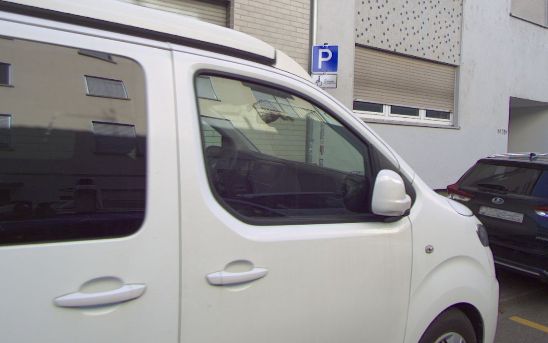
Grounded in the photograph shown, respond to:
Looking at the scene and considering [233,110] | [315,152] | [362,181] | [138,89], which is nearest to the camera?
[138,89]

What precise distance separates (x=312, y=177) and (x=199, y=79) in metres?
0.63

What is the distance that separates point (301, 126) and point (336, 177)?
0.30 meters

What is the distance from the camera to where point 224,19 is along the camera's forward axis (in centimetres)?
135

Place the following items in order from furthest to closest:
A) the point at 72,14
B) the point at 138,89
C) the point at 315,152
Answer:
the point at 315,152 → the point at 138,89 → the point at 72,14

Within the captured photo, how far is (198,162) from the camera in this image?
4.47 feet

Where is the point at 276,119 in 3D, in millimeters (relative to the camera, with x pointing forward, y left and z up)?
(1554, -11, 202)

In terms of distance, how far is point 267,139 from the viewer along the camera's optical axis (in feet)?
5.03

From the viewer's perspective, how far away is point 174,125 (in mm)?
1104

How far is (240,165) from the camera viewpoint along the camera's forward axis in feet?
4.79

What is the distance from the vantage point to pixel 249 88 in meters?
1.55

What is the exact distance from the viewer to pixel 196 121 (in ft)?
4.47

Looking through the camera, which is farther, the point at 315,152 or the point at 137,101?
the point at 315,152

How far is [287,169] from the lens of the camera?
1484mm

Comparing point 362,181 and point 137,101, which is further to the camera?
point 362,181

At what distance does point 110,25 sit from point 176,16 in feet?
1.20

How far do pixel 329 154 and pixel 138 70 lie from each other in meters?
0.86

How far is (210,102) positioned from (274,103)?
11.1 inches

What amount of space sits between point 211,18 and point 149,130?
1.44 ft

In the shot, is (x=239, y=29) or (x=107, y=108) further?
(x=239, y=29)

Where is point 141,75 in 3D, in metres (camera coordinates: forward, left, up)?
(1.29, 0.45, 0.31)

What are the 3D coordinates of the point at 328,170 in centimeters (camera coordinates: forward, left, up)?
(169, -24, 1)

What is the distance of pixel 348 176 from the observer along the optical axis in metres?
1.78
